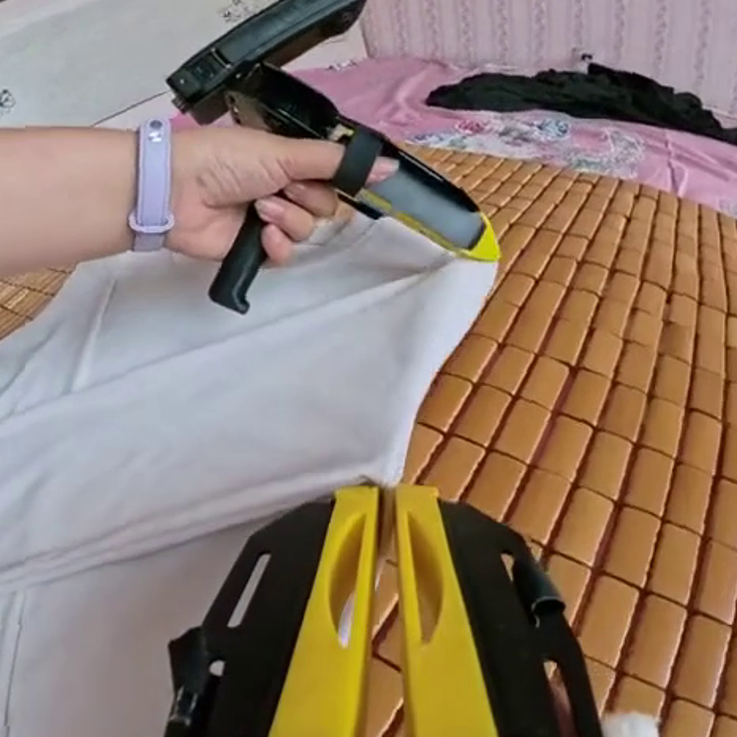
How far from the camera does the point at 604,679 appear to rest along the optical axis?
0.133 meters

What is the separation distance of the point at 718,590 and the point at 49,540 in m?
0.365

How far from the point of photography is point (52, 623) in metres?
0.174

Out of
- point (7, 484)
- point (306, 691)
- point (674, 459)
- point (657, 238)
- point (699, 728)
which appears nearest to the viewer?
point (306, 691)

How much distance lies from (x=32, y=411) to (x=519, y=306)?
1.254ft

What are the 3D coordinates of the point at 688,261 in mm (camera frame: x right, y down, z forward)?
(279, -112, 339)

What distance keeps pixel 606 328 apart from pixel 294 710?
30.0 cm

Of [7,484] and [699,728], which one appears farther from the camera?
[7,484]

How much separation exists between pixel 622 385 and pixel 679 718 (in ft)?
0.618

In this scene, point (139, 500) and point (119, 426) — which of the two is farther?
point (119, 426)

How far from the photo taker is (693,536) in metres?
0.172

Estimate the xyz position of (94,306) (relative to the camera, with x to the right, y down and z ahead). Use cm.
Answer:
(-26.8, -7.4, 39.9)

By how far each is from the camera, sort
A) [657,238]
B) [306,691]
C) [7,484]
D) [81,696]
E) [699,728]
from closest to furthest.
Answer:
[306,691] → [699,728] → [81,696] → [7,484] → [657,238]

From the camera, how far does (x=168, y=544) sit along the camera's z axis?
204 millimetres

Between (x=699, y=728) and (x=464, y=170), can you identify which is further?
(x=464, y=170)

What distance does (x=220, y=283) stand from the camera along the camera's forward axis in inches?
10.06

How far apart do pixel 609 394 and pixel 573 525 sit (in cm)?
9.5

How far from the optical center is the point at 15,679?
151 mm

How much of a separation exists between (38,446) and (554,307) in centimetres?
38.4

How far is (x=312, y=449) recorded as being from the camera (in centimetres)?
23.8

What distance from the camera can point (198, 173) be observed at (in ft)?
0.708

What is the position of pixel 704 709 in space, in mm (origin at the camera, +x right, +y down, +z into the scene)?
(142, 129, 113)

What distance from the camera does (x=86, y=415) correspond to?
28.8cm
